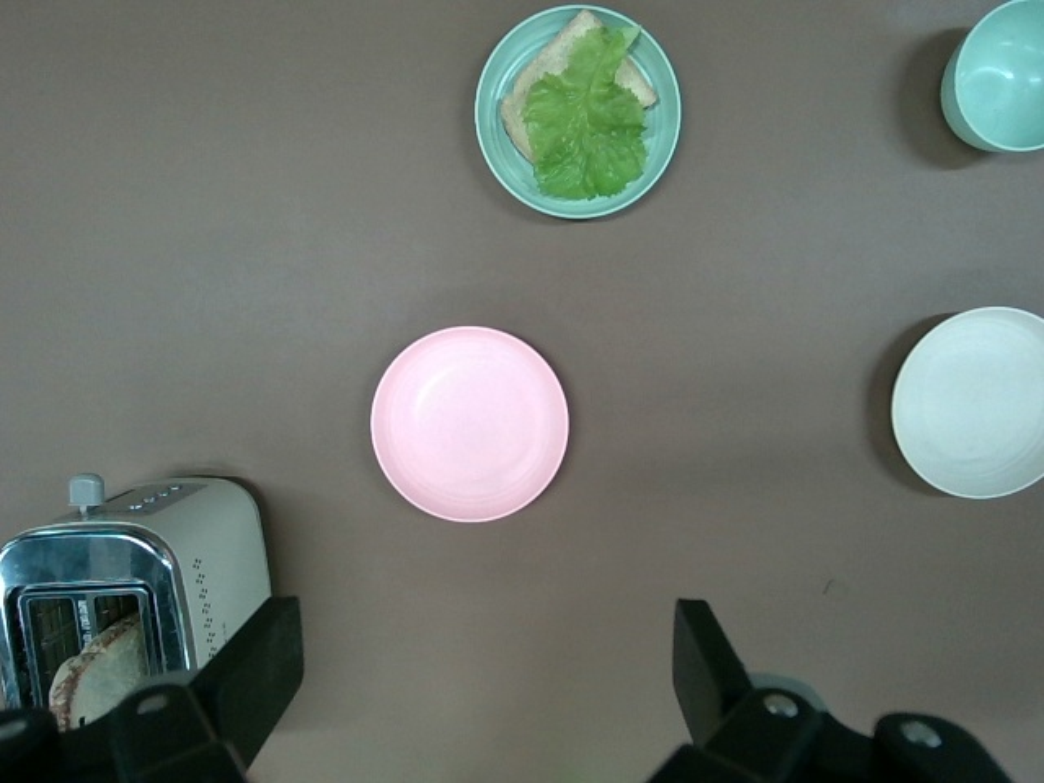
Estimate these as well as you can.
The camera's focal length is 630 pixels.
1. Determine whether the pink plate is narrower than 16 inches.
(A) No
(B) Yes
B
